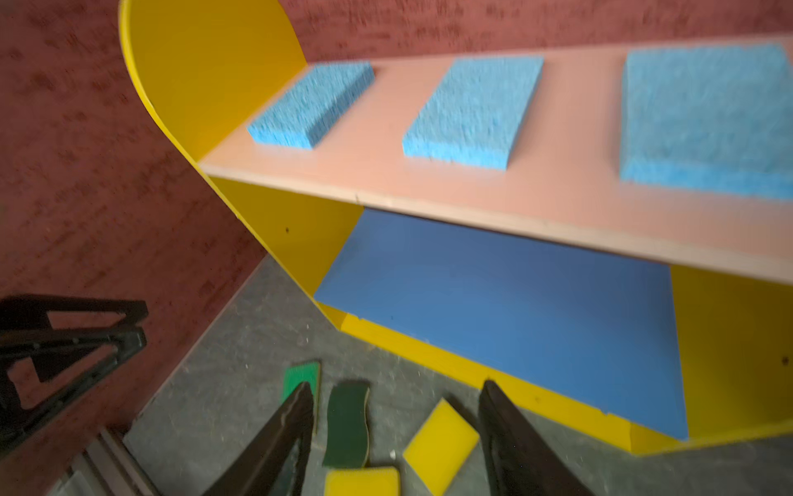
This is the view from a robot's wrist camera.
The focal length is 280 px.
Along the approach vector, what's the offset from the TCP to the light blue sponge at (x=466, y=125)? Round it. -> 14 cm forward.
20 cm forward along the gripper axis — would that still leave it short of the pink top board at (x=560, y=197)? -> nope
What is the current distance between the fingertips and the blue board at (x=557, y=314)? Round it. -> I'd put it at 36 cm.
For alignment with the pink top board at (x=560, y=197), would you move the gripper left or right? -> Going by the photo, right.
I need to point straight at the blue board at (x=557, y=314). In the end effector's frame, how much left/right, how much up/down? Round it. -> Aligning the claw with the blue board at (x=557, y=314) in gripper coordinates takes 22 cm to the right and 16 cm down.
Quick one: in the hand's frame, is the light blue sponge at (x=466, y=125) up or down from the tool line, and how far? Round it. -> The gripper's vertical error to the light blue sponge at (x=466, y=125), expressed in its own frame, is 7 cm up.
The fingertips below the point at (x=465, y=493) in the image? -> Nope.
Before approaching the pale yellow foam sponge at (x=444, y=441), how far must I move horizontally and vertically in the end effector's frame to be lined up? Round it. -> Go 8 cm to the right and 34 cm down.
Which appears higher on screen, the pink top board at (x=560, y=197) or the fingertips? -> The pink top board at (x=560, y=197) is higher in the image.
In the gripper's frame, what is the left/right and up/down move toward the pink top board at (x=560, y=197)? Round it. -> To center the pink top board at (x=560, y=197) on the tool axis, the gripper moves 9 cm to the right and 4 cm up.
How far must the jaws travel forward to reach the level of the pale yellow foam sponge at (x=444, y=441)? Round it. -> 19 cm from the fingertips.
